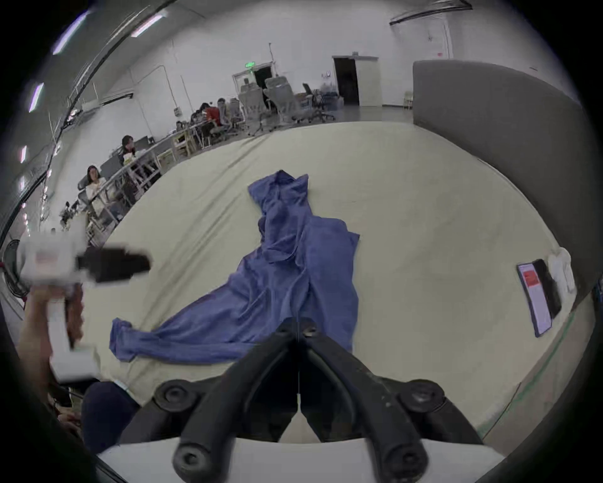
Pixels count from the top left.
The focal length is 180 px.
[INFO] the point at (404, 137) depth (from camera): 70.0 centimeters
[INFO] camera range to the point at (379, 154): 56.6 centimeters
[INFO] further back: the point at (231, 161) or the point at (330, 188): The point at (231, 161)
[INFO] range the point at (197, 220) to the point at (330, 188): 39.9 centimeters
[INFO] nearer the camera, the point at (197, 220) or the point at (380, 239): The point at (380, 239)
[INFO] the point at (374, 199) distance from viewpoint: 39.8 centimeters
